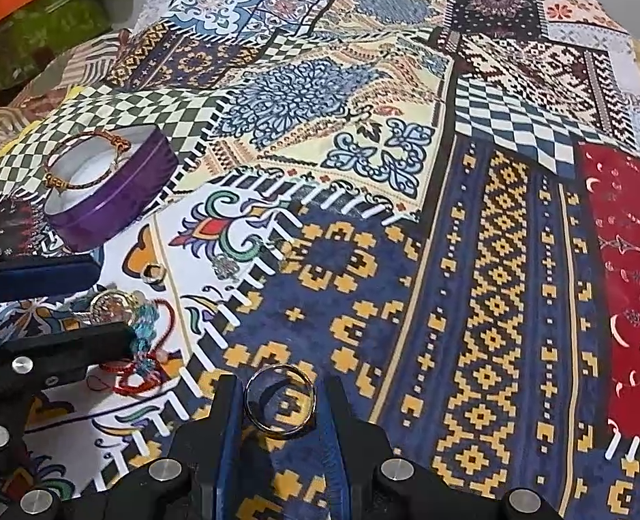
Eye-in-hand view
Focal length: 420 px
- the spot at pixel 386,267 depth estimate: 179 mm.
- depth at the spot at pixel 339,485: 77 mm.
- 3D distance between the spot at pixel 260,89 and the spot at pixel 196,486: 302 mm.
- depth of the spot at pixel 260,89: 313 mm.
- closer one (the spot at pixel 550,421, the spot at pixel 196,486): The spot at pixel 196,486.
